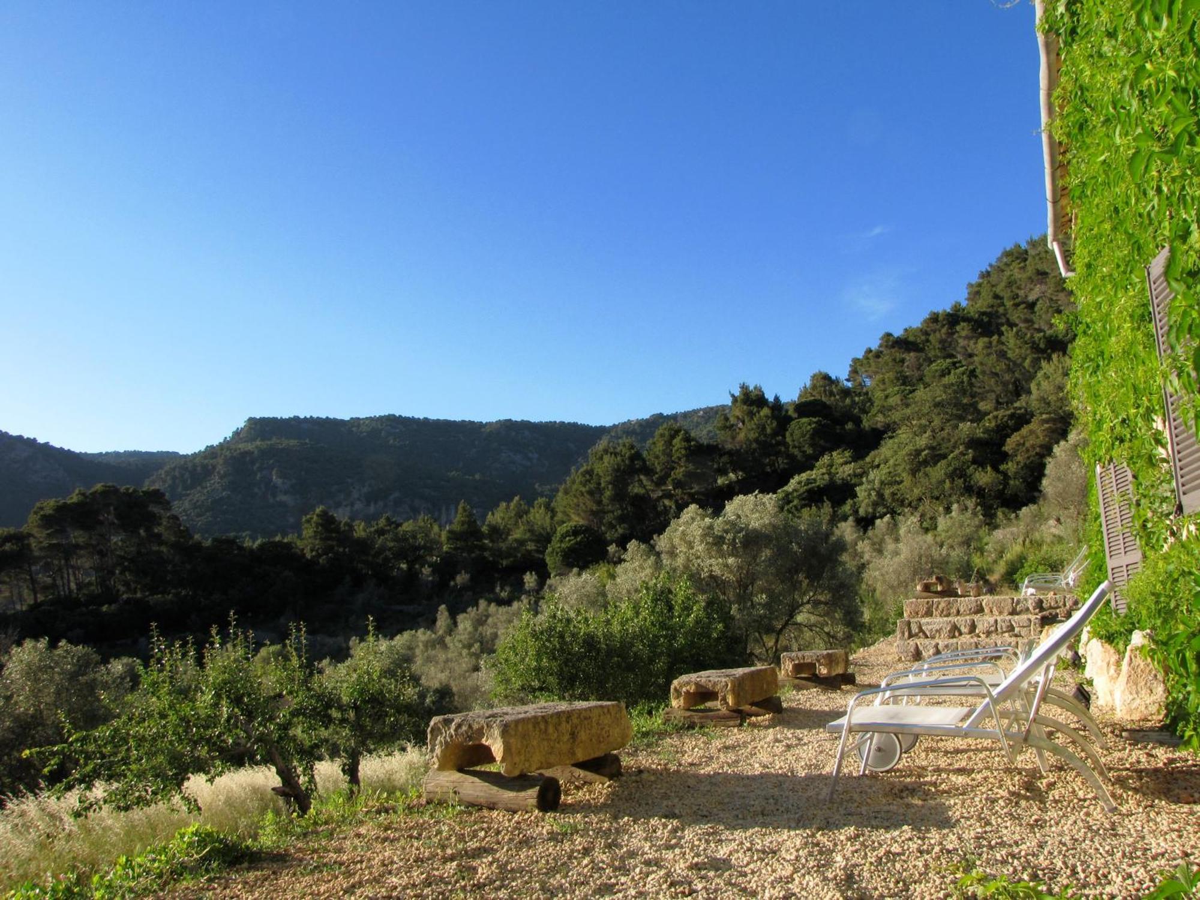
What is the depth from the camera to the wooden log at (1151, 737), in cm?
455.5
